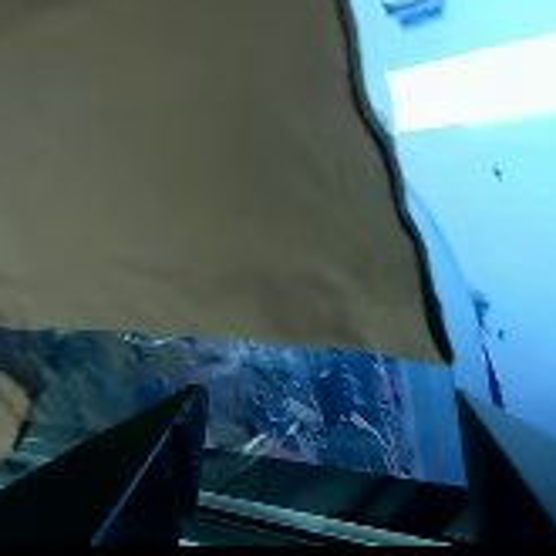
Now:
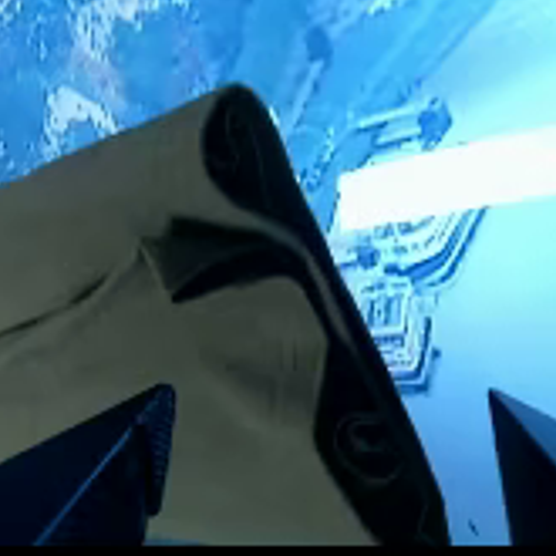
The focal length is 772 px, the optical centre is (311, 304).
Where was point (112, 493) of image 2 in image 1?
on the gripper
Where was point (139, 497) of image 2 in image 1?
on the gripper
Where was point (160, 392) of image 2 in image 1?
on the gripper
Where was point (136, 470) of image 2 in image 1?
on the gripper
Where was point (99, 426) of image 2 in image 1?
on the gripper
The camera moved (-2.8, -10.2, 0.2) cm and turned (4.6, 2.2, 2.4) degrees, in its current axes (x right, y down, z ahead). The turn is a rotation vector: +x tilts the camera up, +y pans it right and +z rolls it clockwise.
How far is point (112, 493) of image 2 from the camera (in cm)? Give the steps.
Match in image 1: it moves with the camera, so can't triangulate
Depth ≈ 13.4 cm
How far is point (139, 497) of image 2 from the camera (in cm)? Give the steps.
Match in image 1: it moves with the camera, so can't triangulate
Depth ≈ 14.7 cm
